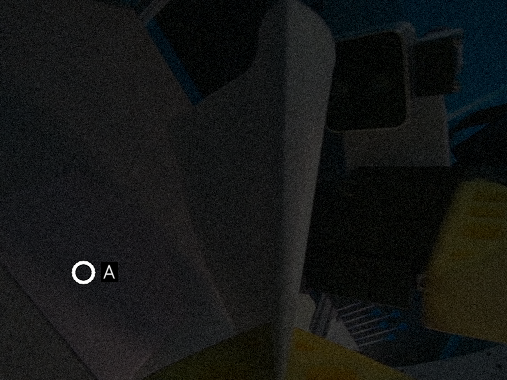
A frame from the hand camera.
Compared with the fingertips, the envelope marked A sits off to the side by 20.6 cm to the left.
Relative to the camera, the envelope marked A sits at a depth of 37.0 cm.
